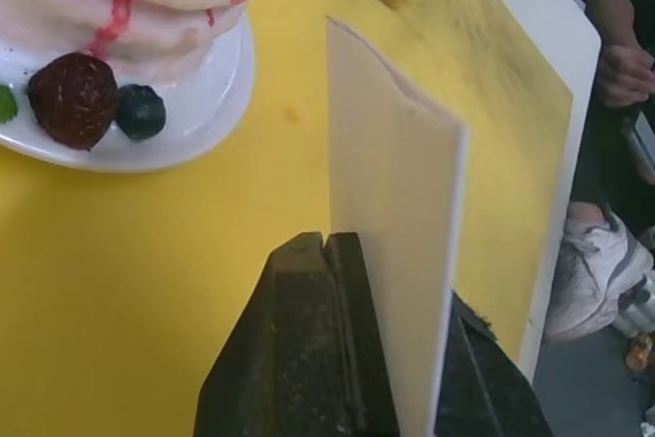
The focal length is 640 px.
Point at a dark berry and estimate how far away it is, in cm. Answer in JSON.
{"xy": [142, 108], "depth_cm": 13.7}
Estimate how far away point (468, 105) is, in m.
0.311
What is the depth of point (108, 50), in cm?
13.2
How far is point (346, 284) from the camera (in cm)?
7.3
